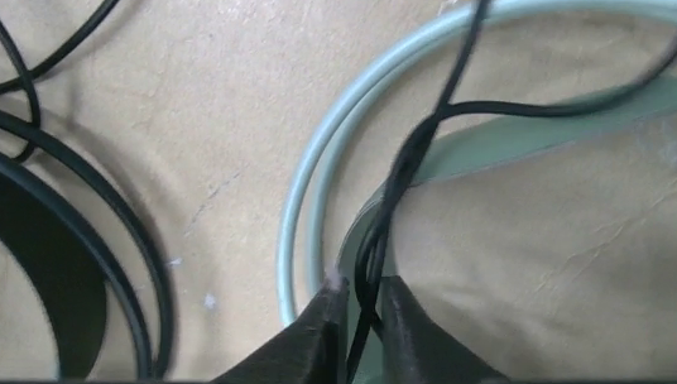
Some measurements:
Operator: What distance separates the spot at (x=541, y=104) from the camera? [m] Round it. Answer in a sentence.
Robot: From where the picture was taken, the spot at (x=541, y=104) is about 0.19 m away.
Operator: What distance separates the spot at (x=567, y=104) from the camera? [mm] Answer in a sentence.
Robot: Seen from the camera, the spot at (x=567, y=104) lies at a depth of 182 mm.
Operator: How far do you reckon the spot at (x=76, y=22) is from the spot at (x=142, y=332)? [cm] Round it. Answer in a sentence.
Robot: The spot at (x=76, y=22) and the spot at (x=142, y=332) sit about 12 cm from each other.
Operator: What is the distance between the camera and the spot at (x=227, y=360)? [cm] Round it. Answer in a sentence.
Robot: Measured from the camera, the spot at (x=227, y=360) is 24 cm away.
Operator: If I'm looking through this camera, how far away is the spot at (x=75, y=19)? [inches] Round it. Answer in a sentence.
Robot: Looking through the camera, the spot at (x=75, y=19) is about 8 in away.
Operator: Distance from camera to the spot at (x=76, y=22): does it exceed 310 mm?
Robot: no
